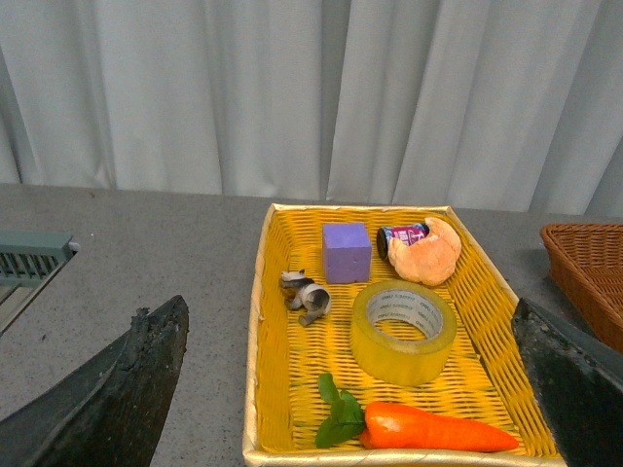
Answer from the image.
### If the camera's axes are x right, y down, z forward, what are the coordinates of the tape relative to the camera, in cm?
(8.8, 11.9, 37.6)

